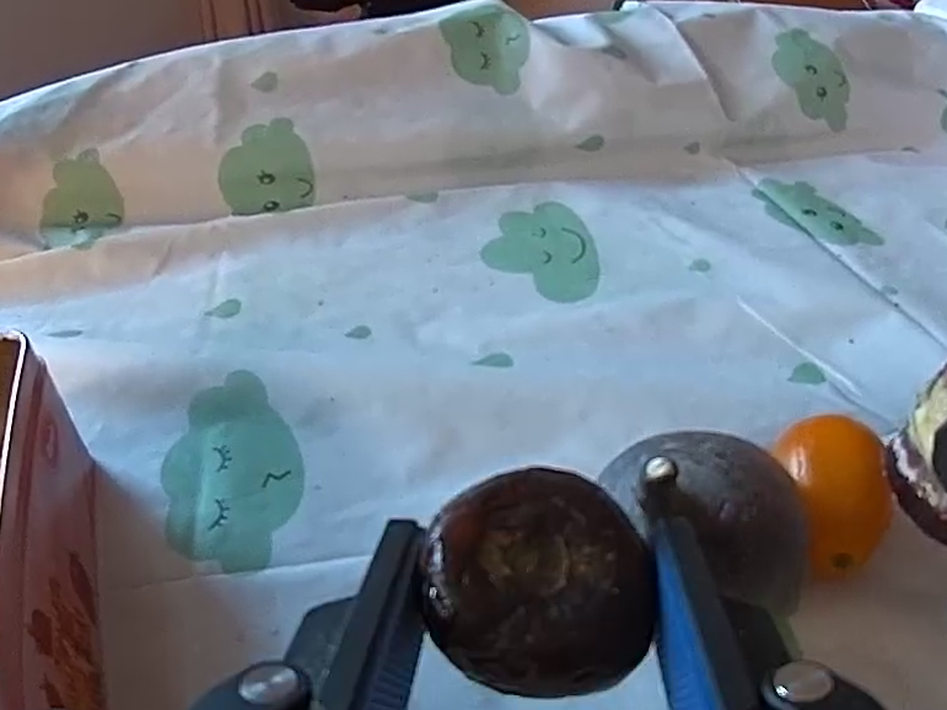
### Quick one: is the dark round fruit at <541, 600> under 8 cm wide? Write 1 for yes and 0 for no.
1

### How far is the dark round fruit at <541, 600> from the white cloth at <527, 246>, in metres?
0.207

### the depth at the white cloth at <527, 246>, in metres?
0.291

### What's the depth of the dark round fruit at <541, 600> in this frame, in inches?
3.9

